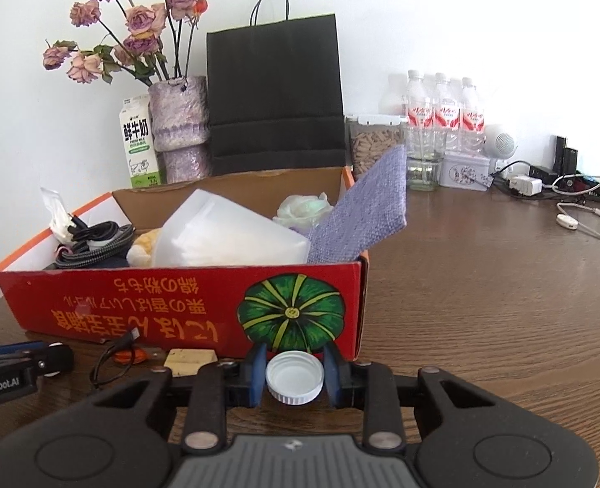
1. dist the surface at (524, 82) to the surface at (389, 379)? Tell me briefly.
About 803mm apart.
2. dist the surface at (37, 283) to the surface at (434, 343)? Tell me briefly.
About 298mm apart.
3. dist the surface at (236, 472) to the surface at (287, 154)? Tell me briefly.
About 568mm apart.
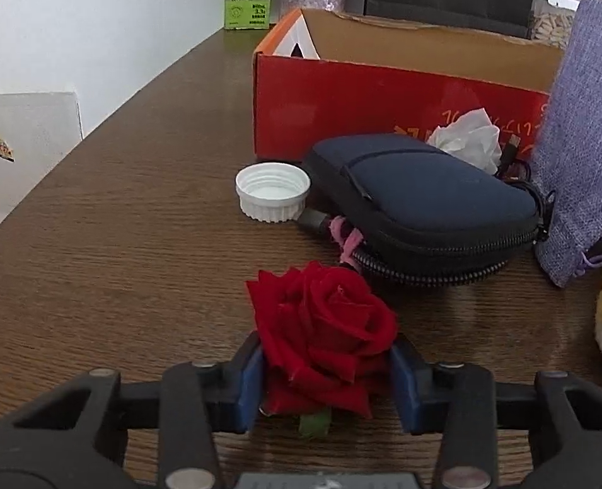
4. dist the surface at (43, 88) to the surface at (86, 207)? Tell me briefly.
About 822mm apart.
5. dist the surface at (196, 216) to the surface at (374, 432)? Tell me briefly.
About 154mm apart.
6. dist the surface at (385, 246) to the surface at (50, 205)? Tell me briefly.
About 208mm apart.
